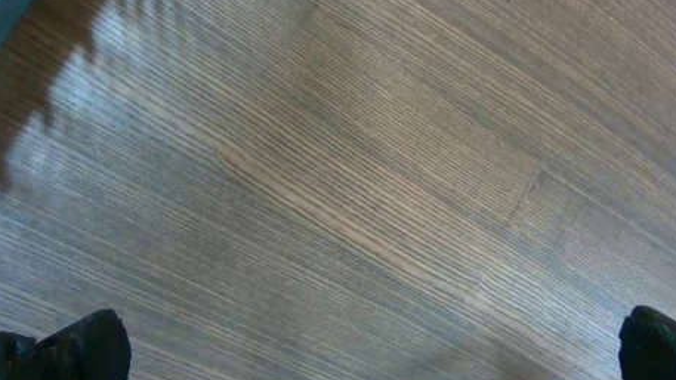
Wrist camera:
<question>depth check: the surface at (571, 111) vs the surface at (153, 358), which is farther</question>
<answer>the surface at (571, 111)</answer>
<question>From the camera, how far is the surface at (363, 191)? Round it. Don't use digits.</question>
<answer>twenty-seven centimetres</answer>
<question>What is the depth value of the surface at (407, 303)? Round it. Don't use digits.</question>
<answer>twenty-seven centimetres</answer>
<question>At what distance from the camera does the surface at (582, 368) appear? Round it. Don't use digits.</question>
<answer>thirty centimetres</answer>
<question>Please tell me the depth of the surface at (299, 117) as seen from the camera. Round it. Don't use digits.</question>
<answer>twenty-six centimetres</answer>
